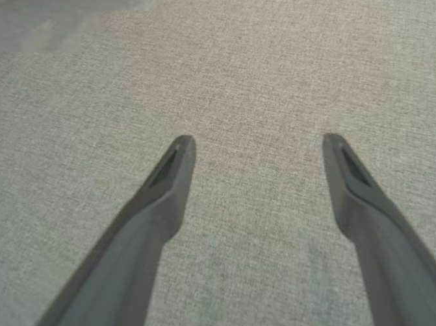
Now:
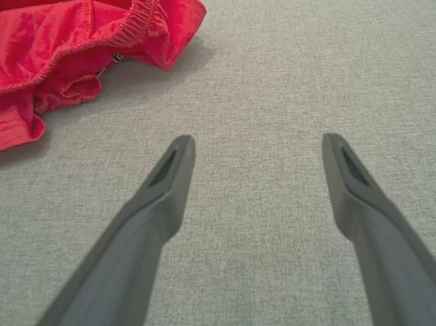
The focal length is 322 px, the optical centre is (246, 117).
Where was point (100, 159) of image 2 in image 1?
[248, 151]
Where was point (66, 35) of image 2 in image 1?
moved
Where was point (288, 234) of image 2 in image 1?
out of view
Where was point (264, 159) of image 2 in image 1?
out of view
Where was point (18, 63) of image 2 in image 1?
moved
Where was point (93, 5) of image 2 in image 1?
moved
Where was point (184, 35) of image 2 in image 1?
moved
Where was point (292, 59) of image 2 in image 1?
out of view
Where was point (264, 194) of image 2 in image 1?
out of view
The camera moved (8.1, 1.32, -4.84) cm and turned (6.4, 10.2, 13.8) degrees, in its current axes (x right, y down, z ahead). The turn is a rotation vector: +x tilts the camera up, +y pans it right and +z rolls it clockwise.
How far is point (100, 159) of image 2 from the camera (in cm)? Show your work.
Same point in image 1: (248, 151)
Lens distortion: small
Without the rotation = (248, 151) rotated by (-6.4, -10.2, -13.8) degrees = (203, 194)
Parallax in x = 203 − 100 = 103 px
Pixels from centre = 203 − 246 = -43 px
Depth = (focal length × move right − pixels from centre × move ahead) ÷ parallax = (322 × 8.1 − (-43) × (-4.84)) ÷ 103 = (2608.2 − 208.12) ÷ 103 = 2400.08 ÷ 103 = 23.3 cm
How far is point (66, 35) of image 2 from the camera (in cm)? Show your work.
Same point in image 1: it moved, so can't triangulate
Depth ≈ 25.1 cm
